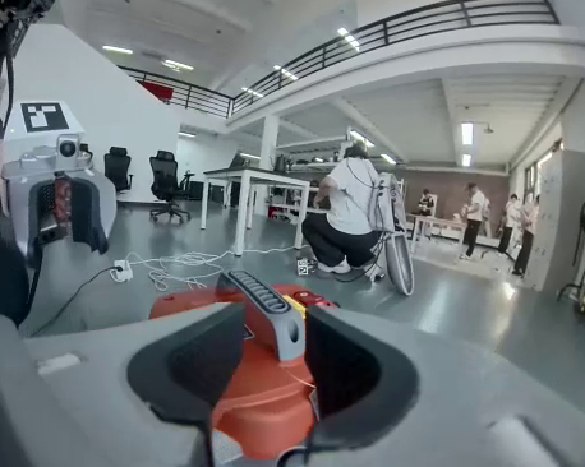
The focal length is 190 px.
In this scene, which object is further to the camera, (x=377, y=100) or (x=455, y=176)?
(x=455, y=176)

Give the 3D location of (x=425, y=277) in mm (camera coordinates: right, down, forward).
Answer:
(1225, 430, 1613)

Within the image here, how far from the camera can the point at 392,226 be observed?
1219 millimetres

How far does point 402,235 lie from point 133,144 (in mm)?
4489

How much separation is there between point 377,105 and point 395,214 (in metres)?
3.213

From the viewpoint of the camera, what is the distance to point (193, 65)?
520.5cm

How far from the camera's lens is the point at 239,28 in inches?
149.19

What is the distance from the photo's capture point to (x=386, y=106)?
316.9 cm

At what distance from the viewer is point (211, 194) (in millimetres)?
6515

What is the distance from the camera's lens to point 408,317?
3.205ft

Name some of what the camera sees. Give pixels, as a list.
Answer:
- red vacuum cleaner [254, 397]
- grey handle [262, 308]

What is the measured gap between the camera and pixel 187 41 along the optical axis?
13.016ft

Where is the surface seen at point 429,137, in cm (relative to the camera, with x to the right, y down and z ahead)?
(360.3, -235.2, 405.9)

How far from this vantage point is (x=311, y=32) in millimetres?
3447

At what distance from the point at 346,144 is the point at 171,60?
7.684m

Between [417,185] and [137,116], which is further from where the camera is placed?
[417,185]

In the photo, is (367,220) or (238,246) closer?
(367,220)

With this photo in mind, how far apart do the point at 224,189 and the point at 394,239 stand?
6.801m
